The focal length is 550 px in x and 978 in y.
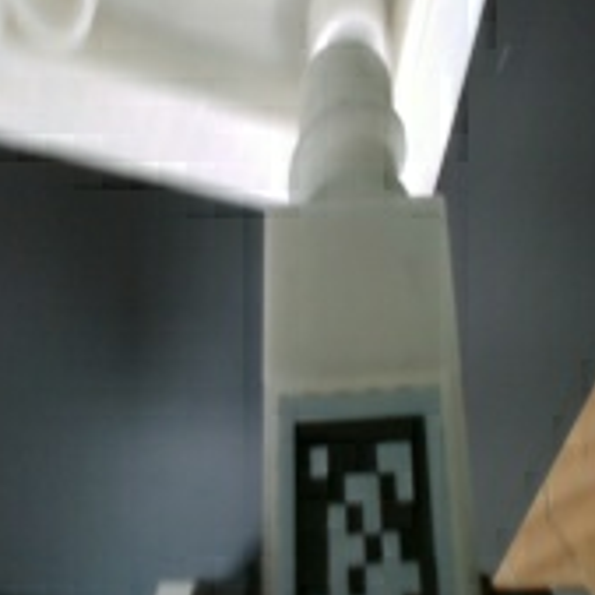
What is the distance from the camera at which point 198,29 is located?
24.6 centimetres

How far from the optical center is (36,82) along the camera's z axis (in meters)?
0.23

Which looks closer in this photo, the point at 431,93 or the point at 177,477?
the point at 431,93

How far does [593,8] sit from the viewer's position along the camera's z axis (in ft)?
0.79

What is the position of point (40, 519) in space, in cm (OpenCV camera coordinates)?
(-18.2, 8.9, 40.7)

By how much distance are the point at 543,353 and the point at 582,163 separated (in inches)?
3.25

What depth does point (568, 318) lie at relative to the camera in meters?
0.32

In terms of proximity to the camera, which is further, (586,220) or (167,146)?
(586,220)

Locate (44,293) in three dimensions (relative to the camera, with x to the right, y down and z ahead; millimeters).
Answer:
(-138, -1, 315)

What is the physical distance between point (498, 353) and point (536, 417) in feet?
0.17

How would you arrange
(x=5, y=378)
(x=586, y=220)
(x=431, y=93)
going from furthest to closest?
(x=5, y=378) → (x=586, y=220) → (x=431, y=93)

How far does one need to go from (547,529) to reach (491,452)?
1604mm

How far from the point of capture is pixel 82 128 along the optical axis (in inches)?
9.33

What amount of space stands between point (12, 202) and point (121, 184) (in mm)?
55

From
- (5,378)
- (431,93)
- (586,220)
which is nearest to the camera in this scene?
(431,93)

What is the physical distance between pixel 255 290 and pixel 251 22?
9.4 centimetres

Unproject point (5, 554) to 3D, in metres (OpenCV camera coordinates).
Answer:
(-0.217, 0.108, 0.427)

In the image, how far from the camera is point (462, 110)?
0.26 meters

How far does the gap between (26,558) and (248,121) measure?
30.7cm

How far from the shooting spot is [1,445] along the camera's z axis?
1.219 ft

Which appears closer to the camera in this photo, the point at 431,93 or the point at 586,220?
the point at 431,93

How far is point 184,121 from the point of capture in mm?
235

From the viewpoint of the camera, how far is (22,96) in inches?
9.18
